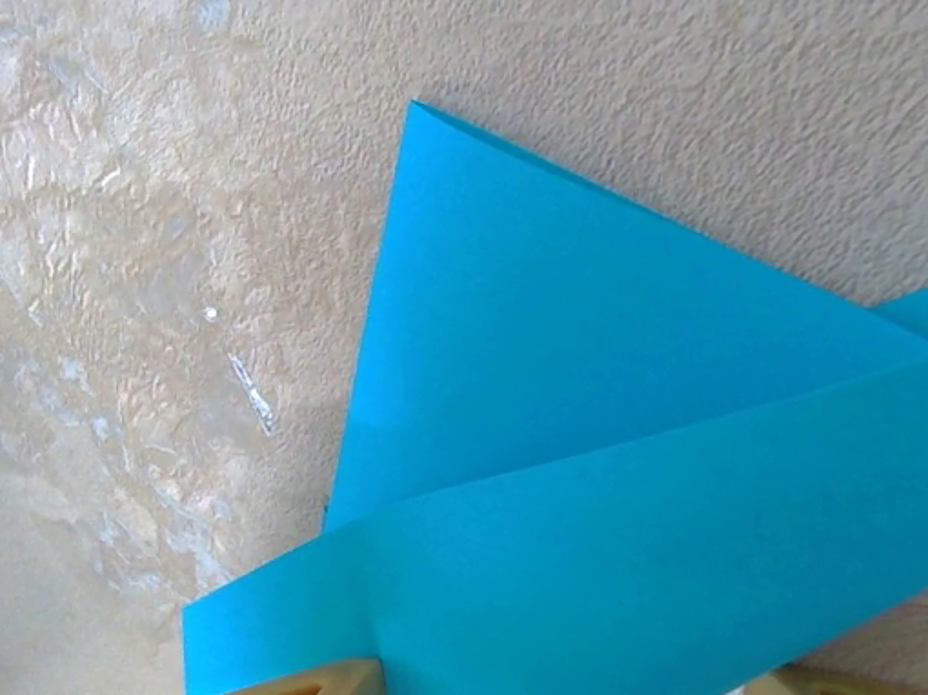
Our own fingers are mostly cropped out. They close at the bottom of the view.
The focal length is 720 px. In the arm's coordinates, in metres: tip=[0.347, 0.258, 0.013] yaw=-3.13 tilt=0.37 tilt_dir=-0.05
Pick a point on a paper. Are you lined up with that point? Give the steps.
Paper: pixel (645, 464)
Going straight down, the gripper lands at: (575, 690)
Offset right in the image ≈ 0.008 m
Offset up in the image ≈ 0.037 m
Image right, in the arm's axes = (cos(yaw), sin(yaw)) = (cos(-3.13), sin(-3.13)) = (-1.000, -0.012)
Image up, in the arm's axes = (-sin(yaw), cos(yaw)) = (0.012, -1.000)
Move = offset right × image right + offset up × image up = 0.008 × (-1.000, -0.012) + 0.037 × (0.012, -1.000) = (-0.008, -0.037) m
New position = tip + move = (0.347, 0.258) + (-0.008, -0.037) = (0.339, 0.221) m
Length of the move = √((-0.008)² + (-0.037)²) = 0.038 m
Lined up (within 0.02 m)? 0.038 ≥ 0.02, so no
